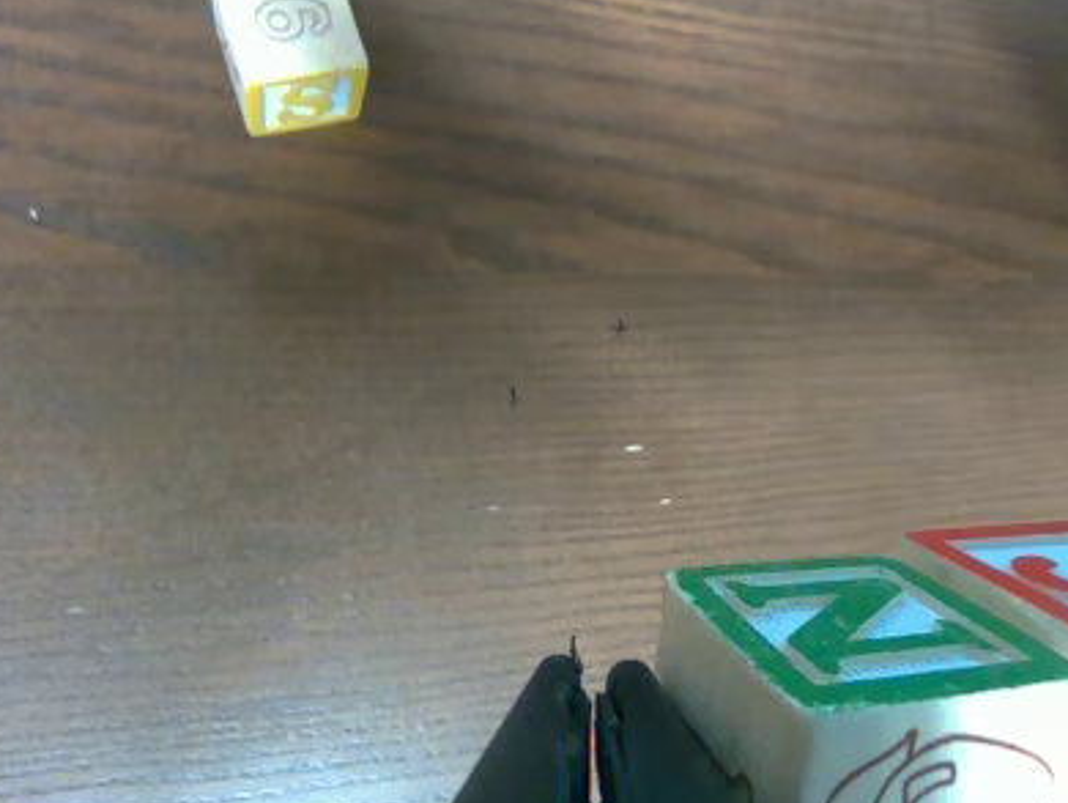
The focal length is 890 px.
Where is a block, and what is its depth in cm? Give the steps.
Location: (280, 4)
Opposite edges: (226, 53), (356, 31)
Apparent size = sqrt((356 - 226)^2 + (53 - 31)^2) = 132 px
Actual size ≈ 3.1 cm
Distance = focal length * actual size / apparent size = 890 * 3.1 / 132 = 20.9 cm
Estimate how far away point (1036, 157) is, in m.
0.332
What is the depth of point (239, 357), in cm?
22.5
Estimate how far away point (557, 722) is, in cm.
7.6
